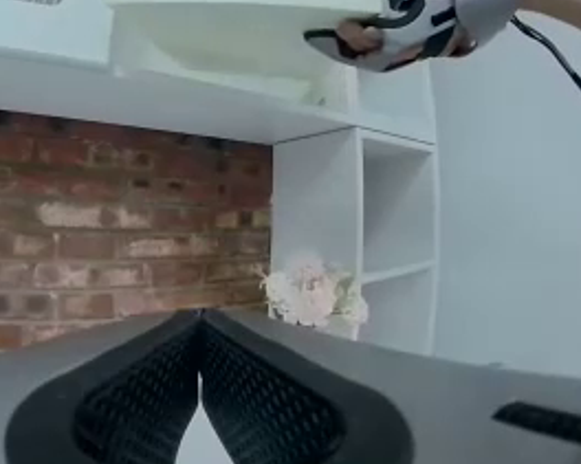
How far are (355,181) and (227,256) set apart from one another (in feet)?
1.17

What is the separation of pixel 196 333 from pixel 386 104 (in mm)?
823

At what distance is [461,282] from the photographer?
40.68 inches

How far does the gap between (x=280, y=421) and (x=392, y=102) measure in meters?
0.83

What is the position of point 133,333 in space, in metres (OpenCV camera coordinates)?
(-0.046, 0.033, 0.095)

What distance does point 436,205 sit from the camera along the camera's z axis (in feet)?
2.48

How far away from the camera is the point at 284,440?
0.277ft

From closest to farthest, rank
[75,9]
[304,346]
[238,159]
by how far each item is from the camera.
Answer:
[304,346] → [75,9] → [238,159]

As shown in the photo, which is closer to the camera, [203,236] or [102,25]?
[102,25]

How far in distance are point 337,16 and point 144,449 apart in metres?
0.30

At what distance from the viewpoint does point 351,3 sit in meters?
0.24

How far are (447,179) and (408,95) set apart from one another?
38.1cm

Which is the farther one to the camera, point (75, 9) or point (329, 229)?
point (329, 229)

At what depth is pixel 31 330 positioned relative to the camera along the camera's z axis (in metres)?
0.51

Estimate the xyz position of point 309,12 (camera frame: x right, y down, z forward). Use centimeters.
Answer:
(2.5, -18.2, 24.7)

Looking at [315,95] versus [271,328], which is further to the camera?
[315,95]

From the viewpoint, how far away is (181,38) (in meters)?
0.31

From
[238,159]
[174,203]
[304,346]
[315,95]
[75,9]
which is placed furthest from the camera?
[238,159]

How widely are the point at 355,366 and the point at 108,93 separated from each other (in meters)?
0.41

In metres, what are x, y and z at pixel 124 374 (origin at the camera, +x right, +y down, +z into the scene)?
(-0.037, 0.036, 0.074)

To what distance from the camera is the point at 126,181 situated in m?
0.60

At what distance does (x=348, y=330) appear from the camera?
1.935 feet

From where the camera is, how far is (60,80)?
290 mm
